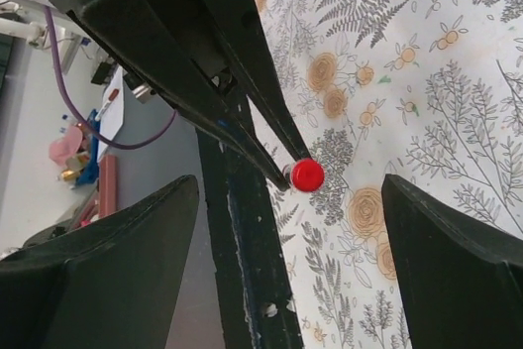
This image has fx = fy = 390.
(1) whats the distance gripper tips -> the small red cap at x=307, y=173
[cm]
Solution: I estimate 3.0 cm.
